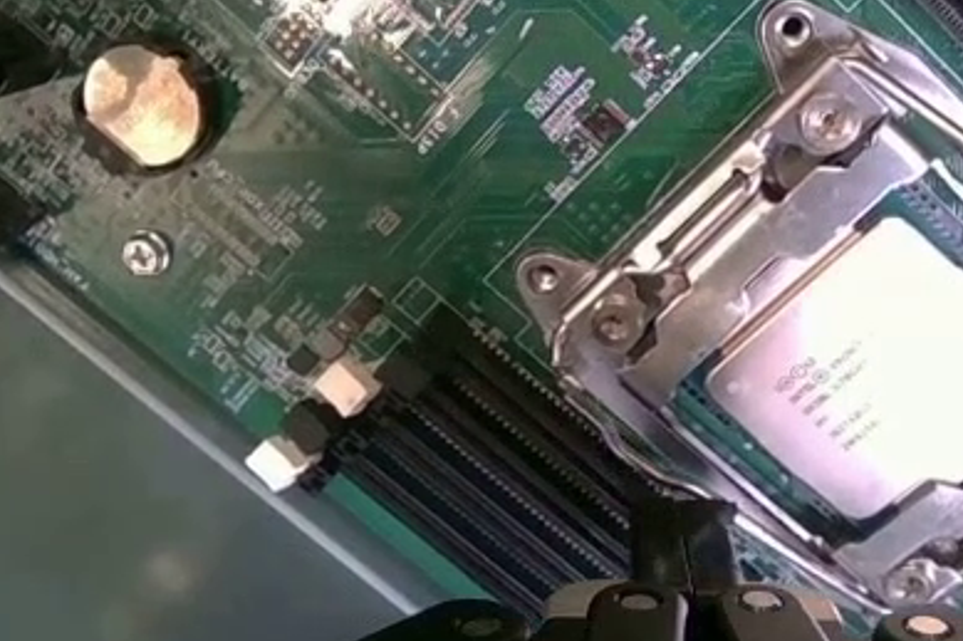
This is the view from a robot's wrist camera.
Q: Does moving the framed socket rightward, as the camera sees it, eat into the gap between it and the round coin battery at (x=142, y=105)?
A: no
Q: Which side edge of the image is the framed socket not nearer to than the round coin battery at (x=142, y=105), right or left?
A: left
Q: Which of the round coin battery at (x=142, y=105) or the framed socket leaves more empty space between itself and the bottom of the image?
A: the round coin battery
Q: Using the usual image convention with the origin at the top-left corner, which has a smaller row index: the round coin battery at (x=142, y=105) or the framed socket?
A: the round coin battery
